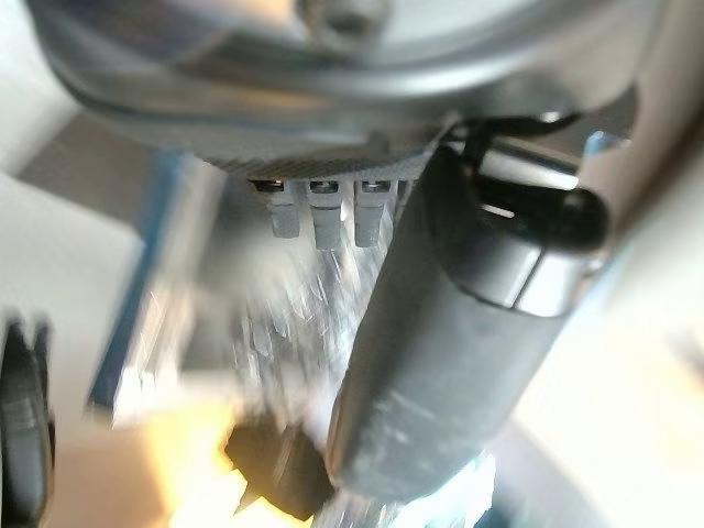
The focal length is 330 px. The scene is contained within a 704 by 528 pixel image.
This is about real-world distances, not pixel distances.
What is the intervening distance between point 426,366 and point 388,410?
0.018 meters

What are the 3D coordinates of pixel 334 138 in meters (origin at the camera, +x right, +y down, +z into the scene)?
(-0.006, -0.026, 0.061)

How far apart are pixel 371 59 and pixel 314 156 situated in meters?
0.024

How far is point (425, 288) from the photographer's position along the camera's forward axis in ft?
0.186

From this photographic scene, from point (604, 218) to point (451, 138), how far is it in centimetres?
2.7

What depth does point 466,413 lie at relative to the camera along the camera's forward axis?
0.216 feet

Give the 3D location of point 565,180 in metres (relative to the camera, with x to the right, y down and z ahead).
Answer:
(0.029, -0.015, 0.049)

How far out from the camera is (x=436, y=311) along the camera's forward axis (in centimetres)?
5.6

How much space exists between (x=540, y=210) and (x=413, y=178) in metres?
0.037

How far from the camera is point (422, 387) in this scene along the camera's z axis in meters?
0.066

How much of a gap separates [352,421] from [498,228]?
0.210 ft

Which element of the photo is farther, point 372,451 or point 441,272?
point 372,451

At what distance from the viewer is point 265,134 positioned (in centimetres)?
6.1

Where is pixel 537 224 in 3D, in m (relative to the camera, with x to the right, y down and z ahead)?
(0.024, -0.008, 0.046)

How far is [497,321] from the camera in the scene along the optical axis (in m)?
0.052

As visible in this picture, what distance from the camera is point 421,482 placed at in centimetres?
8.7

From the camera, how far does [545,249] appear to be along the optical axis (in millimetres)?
45

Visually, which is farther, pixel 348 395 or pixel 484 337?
pixel 348 395

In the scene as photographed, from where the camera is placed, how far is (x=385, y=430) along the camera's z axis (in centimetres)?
7.7

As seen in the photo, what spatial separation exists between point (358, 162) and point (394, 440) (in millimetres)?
64

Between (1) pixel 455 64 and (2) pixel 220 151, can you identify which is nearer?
(1) pixel 455 64
